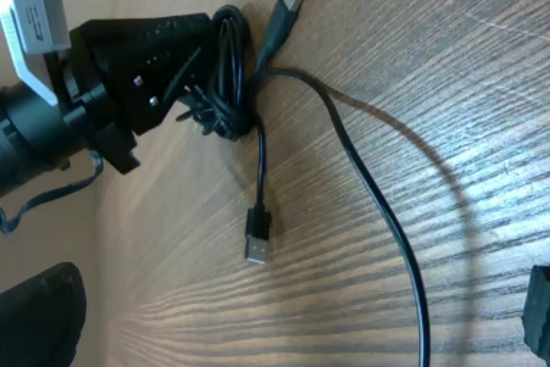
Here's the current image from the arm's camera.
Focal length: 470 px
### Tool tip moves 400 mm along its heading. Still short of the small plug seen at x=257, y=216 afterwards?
no

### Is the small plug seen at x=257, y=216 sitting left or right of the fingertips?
left

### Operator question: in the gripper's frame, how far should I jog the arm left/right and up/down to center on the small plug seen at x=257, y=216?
33 mm left; 92 mm down

